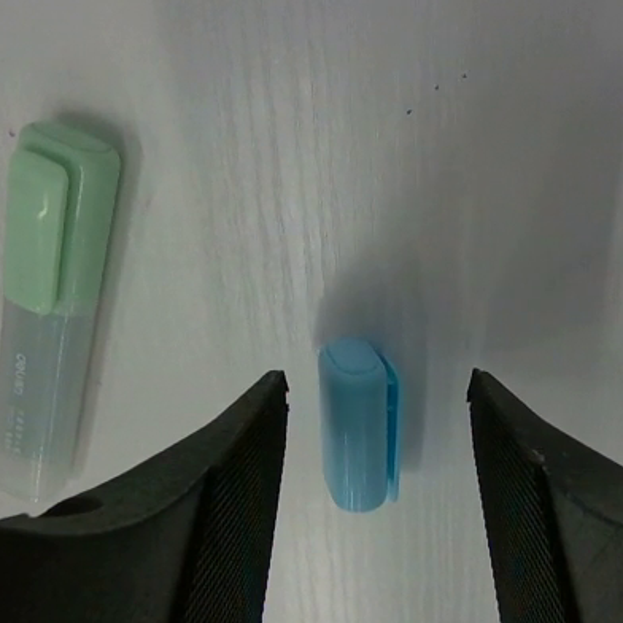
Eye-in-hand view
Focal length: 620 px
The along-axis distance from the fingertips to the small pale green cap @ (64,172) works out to 0.031 m.
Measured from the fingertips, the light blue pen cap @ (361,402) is 0.006 m away.
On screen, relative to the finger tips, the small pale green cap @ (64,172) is higher.
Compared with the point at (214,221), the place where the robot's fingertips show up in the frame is lower.
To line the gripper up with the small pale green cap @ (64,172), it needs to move 0.070 m left.
